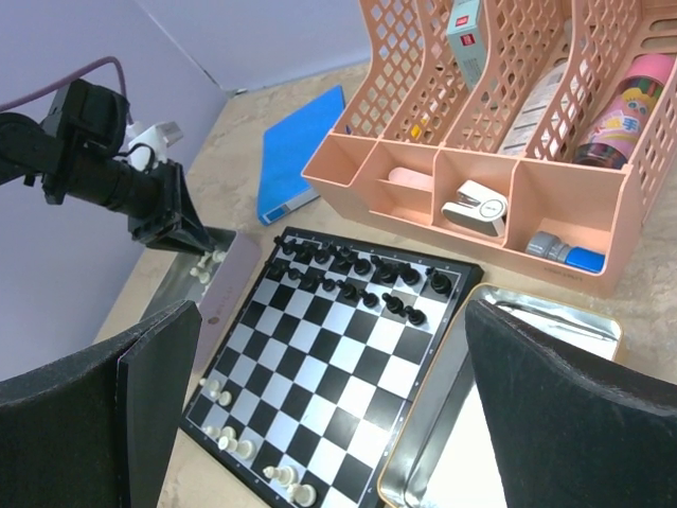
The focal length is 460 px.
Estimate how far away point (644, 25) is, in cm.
46.7
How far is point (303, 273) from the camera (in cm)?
55.3
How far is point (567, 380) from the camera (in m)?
0.084
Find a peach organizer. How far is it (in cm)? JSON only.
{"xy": [425, 126], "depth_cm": 55.7}
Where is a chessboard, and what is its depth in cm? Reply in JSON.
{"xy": [300, 403], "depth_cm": 46.3}
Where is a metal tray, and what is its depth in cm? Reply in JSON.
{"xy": [441, 472], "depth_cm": 36.9}
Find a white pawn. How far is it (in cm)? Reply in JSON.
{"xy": [298, 488], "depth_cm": 39.1}
